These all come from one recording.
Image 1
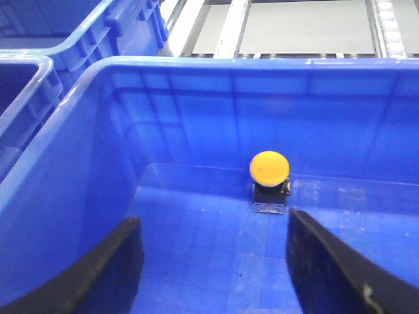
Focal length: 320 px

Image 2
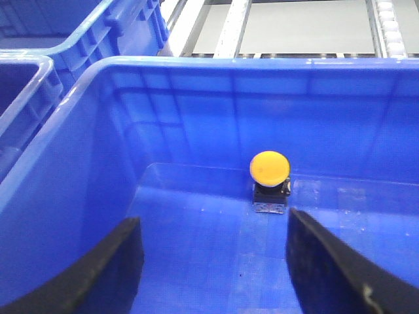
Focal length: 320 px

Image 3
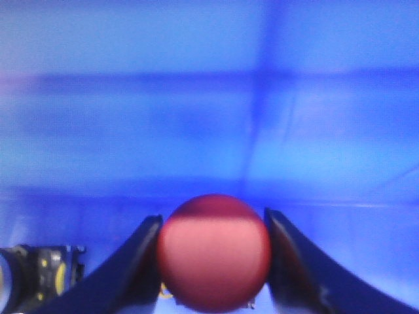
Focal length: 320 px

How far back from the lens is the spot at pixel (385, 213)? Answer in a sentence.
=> It's roughly 0.16 meters from the lens.
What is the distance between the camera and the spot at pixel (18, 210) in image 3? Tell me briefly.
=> 0.17 meters.
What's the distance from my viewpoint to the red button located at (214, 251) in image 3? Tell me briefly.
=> Looks like 0.10 meters.
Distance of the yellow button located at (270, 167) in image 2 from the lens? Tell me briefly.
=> 0.30 meters from the camera.
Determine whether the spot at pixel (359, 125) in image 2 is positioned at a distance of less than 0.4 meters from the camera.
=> Yes.
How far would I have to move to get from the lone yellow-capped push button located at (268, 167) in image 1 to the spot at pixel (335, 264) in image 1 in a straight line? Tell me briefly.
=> approx 0.23 meters
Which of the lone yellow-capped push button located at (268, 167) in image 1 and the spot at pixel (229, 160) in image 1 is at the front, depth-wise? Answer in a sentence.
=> It's the lone yellow-capped push button located at (268, 167) in image 1.
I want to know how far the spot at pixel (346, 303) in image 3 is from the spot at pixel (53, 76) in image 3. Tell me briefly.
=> 0.08 meters
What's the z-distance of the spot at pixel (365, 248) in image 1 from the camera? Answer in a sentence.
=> I'd estimate 0.31 meters.
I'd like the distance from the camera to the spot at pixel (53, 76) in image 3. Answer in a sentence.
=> I'd say 0.08 meters.
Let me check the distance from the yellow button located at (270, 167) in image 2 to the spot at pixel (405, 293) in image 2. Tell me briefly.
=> roughly 0.24 meters
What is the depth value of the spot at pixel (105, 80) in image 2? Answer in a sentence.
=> I'd say 0.31 meters.
